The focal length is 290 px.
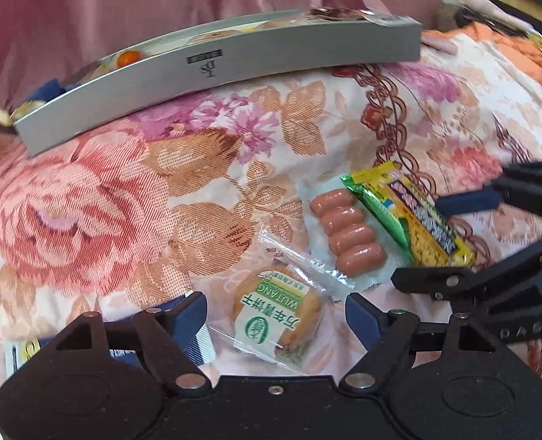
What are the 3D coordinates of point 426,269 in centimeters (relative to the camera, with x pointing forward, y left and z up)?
(14.5, -8.8, -2.7)

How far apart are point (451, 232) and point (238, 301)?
15.1 cm

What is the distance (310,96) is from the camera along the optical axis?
196 mm

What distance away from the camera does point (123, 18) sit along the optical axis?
310 mm

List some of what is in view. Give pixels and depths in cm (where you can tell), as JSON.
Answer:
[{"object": "blue-and-white packet", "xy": [196, 343]}, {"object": "yellow cracker packet", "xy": [414, 215], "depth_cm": 18.1}, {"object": "green label", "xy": [281, 320], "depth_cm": 13.7}, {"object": "grey box", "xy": [226, 75], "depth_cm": 18.4}]

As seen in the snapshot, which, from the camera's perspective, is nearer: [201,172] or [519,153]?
[201,172]

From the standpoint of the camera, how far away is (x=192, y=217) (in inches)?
7.56

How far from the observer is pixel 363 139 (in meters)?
0.214

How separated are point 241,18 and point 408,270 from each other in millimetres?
398

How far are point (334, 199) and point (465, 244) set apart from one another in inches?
4.35

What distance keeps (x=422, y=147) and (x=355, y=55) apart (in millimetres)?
107

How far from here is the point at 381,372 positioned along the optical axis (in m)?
0.062

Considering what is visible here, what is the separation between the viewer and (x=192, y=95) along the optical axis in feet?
0.637

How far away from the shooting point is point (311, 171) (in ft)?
0.692

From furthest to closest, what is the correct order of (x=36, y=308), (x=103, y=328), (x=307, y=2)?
(x=307, y=2) → (x=36, y=308) → (x=103, y=328)

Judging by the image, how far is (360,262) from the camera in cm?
17.7

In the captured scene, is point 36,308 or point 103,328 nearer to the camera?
point 103,328

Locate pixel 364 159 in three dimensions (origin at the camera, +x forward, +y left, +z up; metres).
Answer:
(0.225, -0.076, 0.050)
